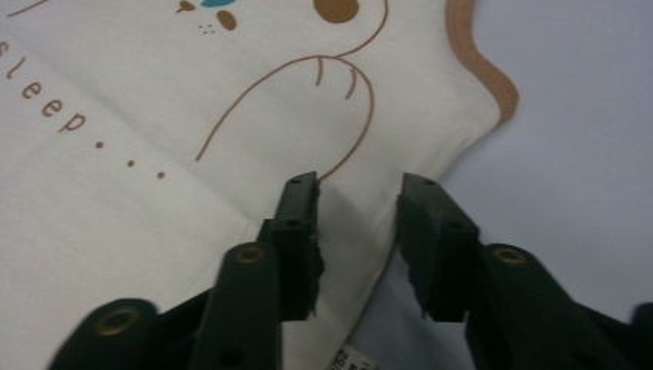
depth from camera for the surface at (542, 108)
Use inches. 5.0 in
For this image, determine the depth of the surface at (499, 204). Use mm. 112 mm
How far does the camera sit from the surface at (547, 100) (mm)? 129 mm
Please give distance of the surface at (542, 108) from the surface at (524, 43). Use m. 0.034 m
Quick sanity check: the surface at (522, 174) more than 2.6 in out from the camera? yes
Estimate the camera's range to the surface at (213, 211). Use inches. 4.4 in
